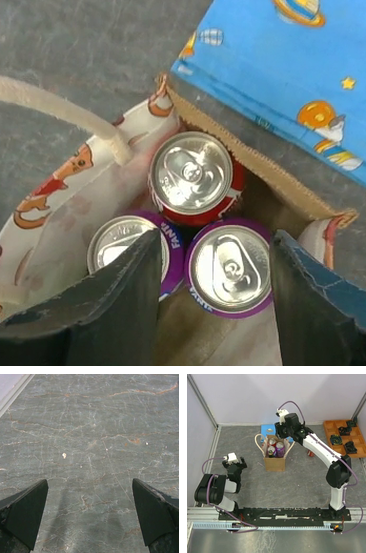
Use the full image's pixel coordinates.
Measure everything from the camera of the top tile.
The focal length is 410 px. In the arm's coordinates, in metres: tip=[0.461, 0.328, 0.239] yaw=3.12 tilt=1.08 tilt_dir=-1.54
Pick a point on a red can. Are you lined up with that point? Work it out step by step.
Red can: at (191, 177)
Where the gripper would land, going straight down: (231, 255)
Offset right in the picture ≈ -0.025 m
Offset up in the picture ≈ 0.049 m
Picture right, in the arm's axes = (cos(yaw), sin(yaw)) = (cos(3.12), sin(3.12)) = (-1.000, 0.022)
Picture up, in the arm's axes = (-sin(yaw), cos(yaw)) = (-0.022, -1.000)
Move = offset right × picture right + offset up × picture up = -0.025 × (-1.000, 0.022) + 0.049 × (-0.022, -1.000) = (0.024, -0.050) m
Goal = tip + move = (0.461, 0.328) + (0.024, -0.050) = (0.485, 0.278) m
Distance to move = √(0.024² + (-0.050)²) = 0.055 m
Lined up (within 0.02 m)? 0.055 ≥ 0.02, so no
